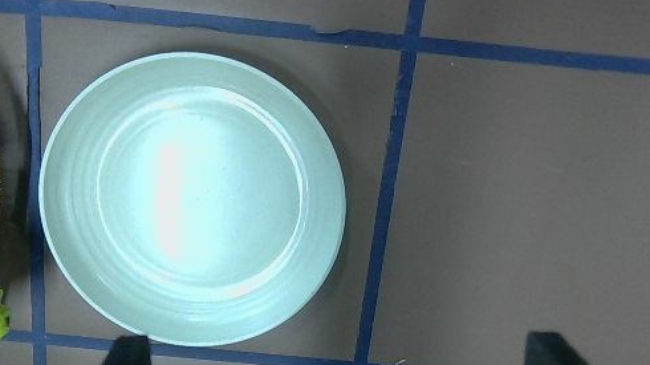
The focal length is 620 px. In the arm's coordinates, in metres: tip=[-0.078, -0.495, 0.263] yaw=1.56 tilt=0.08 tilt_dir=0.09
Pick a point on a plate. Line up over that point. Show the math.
Plate: pixel (194, 197)
Where the gripper would land: (315, 148)
Error right in the picture ≈ -0.082 m
Error up in the picture ≈ -0.035 m
Picture right, in the arm's axes = (cos(yaw), sin(yaw)) = (cos(1.56), sin(1.56)) = (0.011, 1.000)
Picture up, in the arm's axes = (-sin(yaw), cos(yaw)) = (-1.000, 0.011)
Move = error right × picture right + error up × picture up = -0.082 × (0.011, 1.000) + (-0.035) × (-1.000, 0.011) = (0.034, -0.082) m
New position = tip + move = (-0.078, -0.495) + (0.034, -0.082) = (-0.044, -0.577) m
Distance to move = √(0.034² + (-0.082)²) = 0.089 m
Lined up to begin with (within 0.02 m)? 0.089 ≥ 0.02, so no
